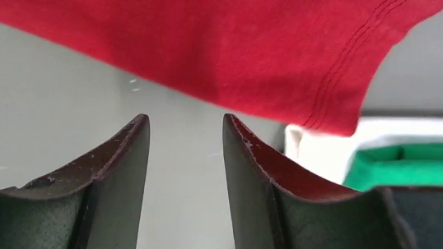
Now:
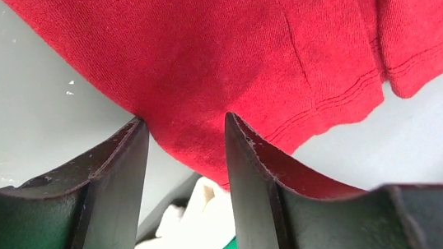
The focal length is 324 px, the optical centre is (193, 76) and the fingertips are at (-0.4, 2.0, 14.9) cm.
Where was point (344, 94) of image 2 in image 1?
out of view
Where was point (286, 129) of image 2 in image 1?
[352, 50]
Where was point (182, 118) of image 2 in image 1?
[234, 78]
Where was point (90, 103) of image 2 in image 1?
[155, 92]
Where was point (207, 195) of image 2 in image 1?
[297, 138]
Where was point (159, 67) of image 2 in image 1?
[185, 44]
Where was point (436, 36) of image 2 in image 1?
out of view
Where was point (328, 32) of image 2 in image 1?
out of view
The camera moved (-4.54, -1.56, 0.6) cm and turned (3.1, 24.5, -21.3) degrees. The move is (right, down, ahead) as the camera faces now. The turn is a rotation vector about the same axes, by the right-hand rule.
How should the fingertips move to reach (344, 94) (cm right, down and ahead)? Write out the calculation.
Match in image 1: out of view, so can't triangulate
Depth ≈ 16.5 cm
Right of the camera = (x − centre x) × depth / focal length = (344 − 193) × 16.5 / 324 = 7.7 cm
Down from the camera = (y − centre y) × depth / focal length = (94 − 76) × 16.5 / 324 = 0.9 cm
From the fingertips = (right, down, depth) − fingertips = (7.7, 0.9, 16.5) − (-0.4, 2.0, 14.9) = (8.1, -1.1, 1.6) cm
Between the fingers? no
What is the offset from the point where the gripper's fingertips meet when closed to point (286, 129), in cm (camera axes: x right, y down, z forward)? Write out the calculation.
Match in image 1: (352, 50)
Lens distortion: small
Without the rotation = (352, 50) rotated by (-3.1, -24.5, 21.3) degrees = (201, 99)
Shift in x = 201 − 286 = -85 px
Pixels from centre = 201 − 193 = 8 px
Depth = (focal length × move right − pixels from centre × move ahead) / shift = (324 × (-4.54) − 8 × 0.6) / (-85) = (-1470.96 − 4.8) / (-85) = -1475.76 / (-85) = 17.4 cm
Right of the camera = (x − centre x) × depth / focal length = (286 − 193) × 17.4 / 324 = 5.0 cm
Down from the camera = (y − centre y) × depth / focal length = (129 − 76) × 17.4 / 324 = 2.8 cm
From the fingertips = (right, down, depth) − fingertips = (5.0, 2.8, 17.4) − (-0.4, 2.0, 14.9) = (5.4, 0.8, 2.5) cm
Between the fingers? no
